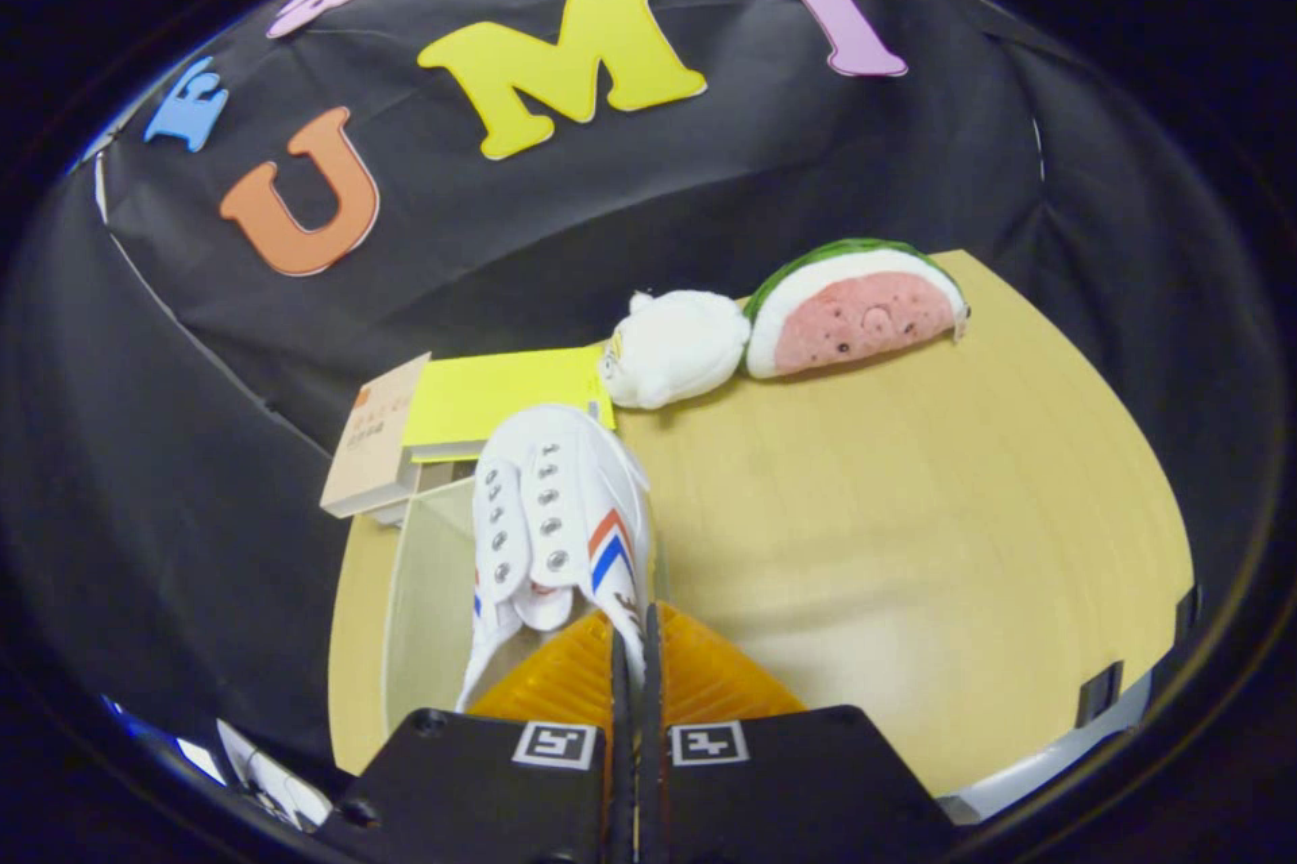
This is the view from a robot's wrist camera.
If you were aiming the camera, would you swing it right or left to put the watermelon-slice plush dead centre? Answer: right
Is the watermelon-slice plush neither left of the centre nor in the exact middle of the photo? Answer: yes
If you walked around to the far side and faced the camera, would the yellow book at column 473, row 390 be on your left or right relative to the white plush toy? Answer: right
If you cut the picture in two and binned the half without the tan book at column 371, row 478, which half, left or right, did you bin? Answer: right
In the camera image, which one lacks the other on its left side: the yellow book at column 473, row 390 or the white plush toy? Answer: the yellow book
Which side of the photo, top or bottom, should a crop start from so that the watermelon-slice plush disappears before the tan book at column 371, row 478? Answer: top
